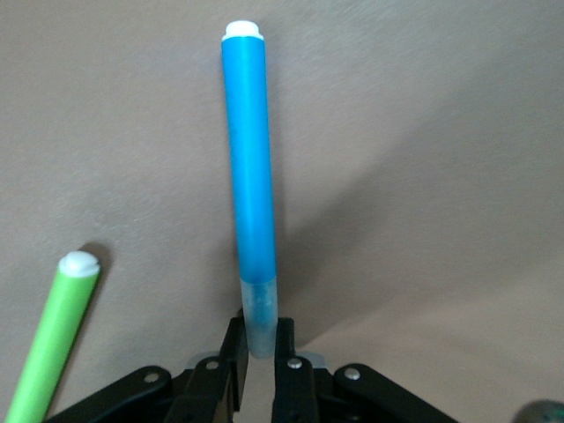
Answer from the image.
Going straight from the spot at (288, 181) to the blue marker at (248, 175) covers 0.028 meters.
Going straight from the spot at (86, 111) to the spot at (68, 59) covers 0.020 meters.
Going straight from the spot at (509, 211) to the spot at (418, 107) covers 0.064 meters.
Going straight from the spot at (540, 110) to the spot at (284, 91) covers 0.107 meters.
